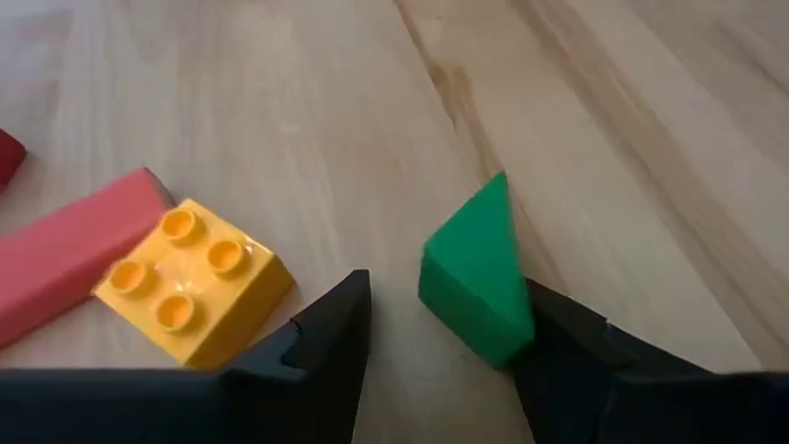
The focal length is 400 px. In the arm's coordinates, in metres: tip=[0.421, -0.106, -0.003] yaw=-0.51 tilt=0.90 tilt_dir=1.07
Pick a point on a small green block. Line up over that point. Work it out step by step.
Small green block: at (477, 274)
Spot straight below the gripper: (434, 295)
Error right in the picture ≈ 0.008 m
Error up in the picture ≈ -0.005 m, ignoring height (the point only appears above the landing spot because of the viewpoint)
Picture right, in the arm's axes = (cos(yaw), sin(yaw)) = (cos(-0.51), sin(-0.51)) = (0.873, -0.488)
Picture up, in the arm's axes = (-sin(yaw), cos(yaw)) = (0.488, 0.873)
Move = error right * picture right + error up * picture up = 0.008 * (0.873, -0.488) + (-0.005) * (0.488, 0.873) = (0.005, -0.008) m
Goal = tip + move = (0.421, -0.106) + (0.005, -0.008) = (0.426, -0.114) m
Distance to move = sqrt(0.005^2 + (-0.008)^2) = 0.009 m
Lined up to begin with (within 0.02 m)? 0.009 < 0.02, so yes
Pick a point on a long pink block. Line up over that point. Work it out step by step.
Long pink block: at (68, 254)
Spot straight below the gripper: (434, 295)
Error right in the picture ≈ -0.097 m
Error up in the picture ≈ 0.008 m
Picture right, in the arm's axes = (cos(yaw), sin(yaw)) = (cos(-0.51), sin(-0.51)) = (0.873, -0.488)
Picture up, in the arm's axes = (-sin(yaw), cos(yaw)) = (0.488, 0.873)
Move = error right * picture right + error up * picture up = -0.097 * (0.873, -0.488) + 0.008 * (0.488, 0.873) = (-0.081, 0.054) m
Goal = tip + move = (0.421, -0.106) + (-0.081, 0.054) = (0.340, -0.052) m
Distance to move = sqrt((-0.081)^2 + 0.054^2) = 0.097 m
Lined up to begin with (within 0.02 m)? 0.097 >= 0.02, so no
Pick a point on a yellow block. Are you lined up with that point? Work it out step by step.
Yellow block: at (195, 283)
Spot straight below the gripper: (434, 295)
Error right in the picture ≈ -0.058 m
Error up in the picture ≈ -0.003 m
Picture right, in the arm's axes = (cos(yaw), sin(yaw)) = (cos(-0.51), sin(-0.51)) = (0.873, -0.488)
Picture up, in the arm's axes = (-sin(yaw), cos(yaw)) = (0.488, 0.873)
Move = error right * picture right + error up * picture up = -0.058 * (0.873, -0.488) + (-0.003) * (0.488, 0.873) = (-0.052, 0.026) m
Goal = tip + move = (0.421, -0.106) + (-0.052, 0.026) = (0.369, -0.080) m
Distance to move = sqrt((-0.052)^2 + 0.026^2) = 0.058 m
Lined up (within 0.02 m)? 0.058 >= 0.02, so no
